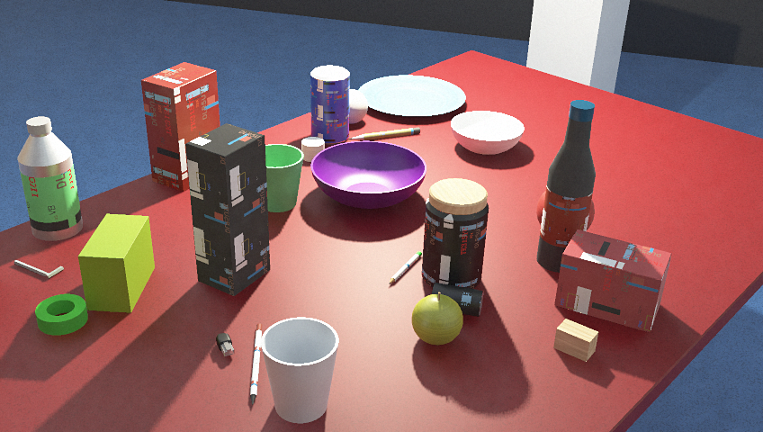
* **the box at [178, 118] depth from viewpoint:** 128.1 cm.
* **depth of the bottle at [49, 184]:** 116.4 cm.
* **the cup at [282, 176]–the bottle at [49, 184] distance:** 31.6 cm.
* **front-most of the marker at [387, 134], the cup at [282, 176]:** The cup.
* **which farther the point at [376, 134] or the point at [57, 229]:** The point at [376, 134].
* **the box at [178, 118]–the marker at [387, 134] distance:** 39.2 cm.
